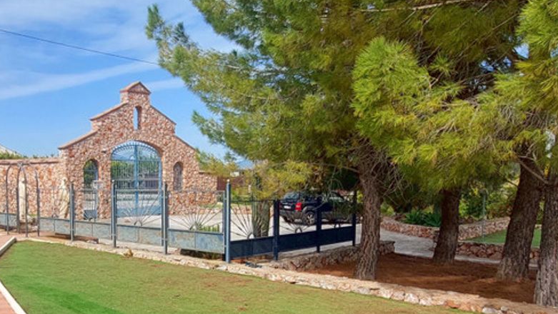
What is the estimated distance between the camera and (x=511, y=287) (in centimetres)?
937

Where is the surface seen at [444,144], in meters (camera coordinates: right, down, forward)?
(1.44, -0.07, 5.55)

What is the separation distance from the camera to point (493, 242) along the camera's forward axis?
679 inches

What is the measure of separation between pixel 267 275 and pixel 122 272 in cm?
240

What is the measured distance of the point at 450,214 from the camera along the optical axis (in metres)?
12.2

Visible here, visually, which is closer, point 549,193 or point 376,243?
point 549,193

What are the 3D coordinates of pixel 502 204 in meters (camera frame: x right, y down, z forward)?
(7.43, 1.85, 21.01)

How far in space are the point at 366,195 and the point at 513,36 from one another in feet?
11.6

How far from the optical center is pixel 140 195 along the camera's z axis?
1244cm

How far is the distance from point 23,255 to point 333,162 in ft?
21.0

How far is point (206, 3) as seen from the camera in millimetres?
8974

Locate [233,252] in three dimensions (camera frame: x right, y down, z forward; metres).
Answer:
(-0.88, 1.75, 9.66)

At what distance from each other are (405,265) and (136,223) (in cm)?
579

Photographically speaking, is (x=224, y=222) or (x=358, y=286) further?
(x=224, y=222)

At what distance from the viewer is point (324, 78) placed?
7.45 metres

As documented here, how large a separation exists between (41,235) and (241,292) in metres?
8.91

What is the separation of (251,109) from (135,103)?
44.1ft

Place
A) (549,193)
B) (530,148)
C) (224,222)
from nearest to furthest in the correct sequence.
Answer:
(530,148) → (549,193) → (224,222)

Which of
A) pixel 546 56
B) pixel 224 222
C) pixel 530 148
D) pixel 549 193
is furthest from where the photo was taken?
pixel 224 222

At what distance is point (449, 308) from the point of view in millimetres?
7001

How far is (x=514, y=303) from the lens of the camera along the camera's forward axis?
687 centimetres

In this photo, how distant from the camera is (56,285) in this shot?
23.6 feet

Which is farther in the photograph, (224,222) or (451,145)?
(224,222)
